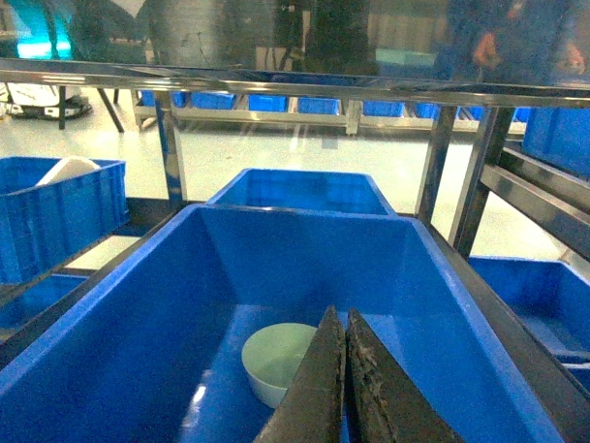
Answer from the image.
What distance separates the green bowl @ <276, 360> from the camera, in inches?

approximately 20.3 in

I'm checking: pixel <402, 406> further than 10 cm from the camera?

nope

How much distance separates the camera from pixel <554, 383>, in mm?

approximately 443 mm

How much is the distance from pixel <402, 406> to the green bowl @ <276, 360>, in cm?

approximately 47.7 cm

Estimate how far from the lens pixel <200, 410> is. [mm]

approximately 440 mm

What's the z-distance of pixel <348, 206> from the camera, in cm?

approximately 103.1 cm

